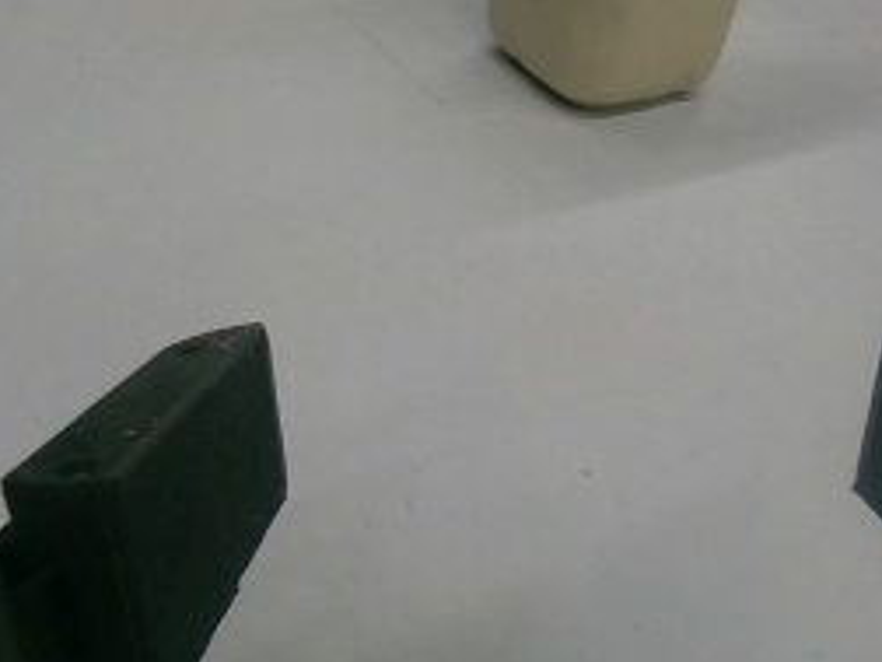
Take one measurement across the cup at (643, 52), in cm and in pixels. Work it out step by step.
Real size ≈ 8.7 cm
Endpoints: (505, 52), (719, 52)
Size in the image = 719 − 505 = 214 px
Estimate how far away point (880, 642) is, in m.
0.16
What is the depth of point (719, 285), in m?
0.24
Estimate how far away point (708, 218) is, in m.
0.26
